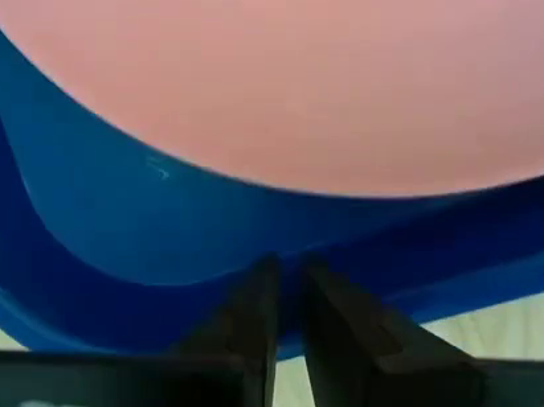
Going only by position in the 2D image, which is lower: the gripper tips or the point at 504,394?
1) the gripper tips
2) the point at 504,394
2
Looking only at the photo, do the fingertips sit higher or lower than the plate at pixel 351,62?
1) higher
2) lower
2
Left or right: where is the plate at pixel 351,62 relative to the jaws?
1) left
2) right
2
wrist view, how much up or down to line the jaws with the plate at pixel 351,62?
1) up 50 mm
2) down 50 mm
1
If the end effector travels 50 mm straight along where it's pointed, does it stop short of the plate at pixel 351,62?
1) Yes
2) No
2
